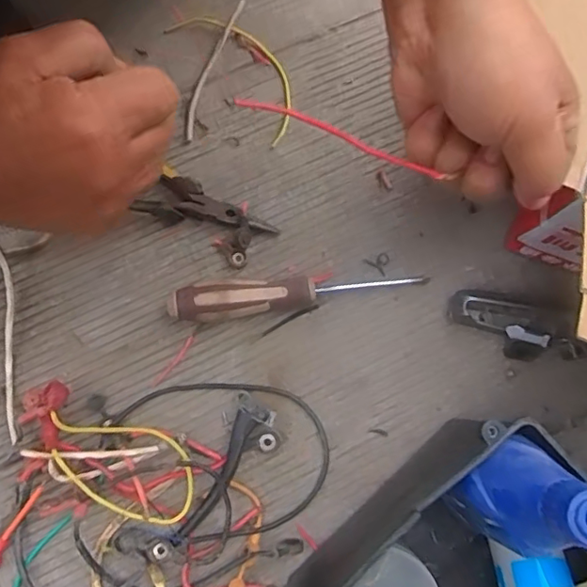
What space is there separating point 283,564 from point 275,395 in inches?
5.05

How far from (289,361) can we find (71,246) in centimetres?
20.8

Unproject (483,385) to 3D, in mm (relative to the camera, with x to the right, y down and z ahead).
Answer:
(158, 76, 465)

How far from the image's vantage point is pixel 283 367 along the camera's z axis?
45.6cm

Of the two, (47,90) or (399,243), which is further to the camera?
(399,243)

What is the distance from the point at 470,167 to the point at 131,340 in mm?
303

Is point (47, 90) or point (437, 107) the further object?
point (437, 107)

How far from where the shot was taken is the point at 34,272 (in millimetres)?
465

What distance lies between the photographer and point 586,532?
0.848 ft

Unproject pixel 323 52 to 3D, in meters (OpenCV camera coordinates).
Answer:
(0.027, -0.221, 0.511)

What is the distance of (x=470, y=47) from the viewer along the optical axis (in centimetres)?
23.3

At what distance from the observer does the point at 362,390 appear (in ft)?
1.50

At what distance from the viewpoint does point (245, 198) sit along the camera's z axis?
1.582 ft

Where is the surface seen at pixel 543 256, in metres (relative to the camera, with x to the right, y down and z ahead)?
(0.205, -0.030, 0.458)

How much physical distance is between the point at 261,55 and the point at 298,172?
115 millimetres

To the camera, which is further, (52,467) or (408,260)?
(408,260)

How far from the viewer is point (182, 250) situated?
0.47m

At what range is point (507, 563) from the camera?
39.2 centimetres

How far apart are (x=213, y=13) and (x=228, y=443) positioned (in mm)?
387

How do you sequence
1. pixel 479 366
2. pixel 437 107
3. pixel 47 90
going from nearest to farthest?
pixel 47 90 < pixel 437 107 < pixel 479 366

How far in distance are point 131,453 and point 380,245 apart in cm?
26.1

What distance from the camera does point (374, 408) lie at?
455 mm

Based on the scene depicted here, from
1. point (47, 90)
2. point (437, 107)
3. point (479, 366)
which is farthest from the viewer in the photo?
point (479, 366)
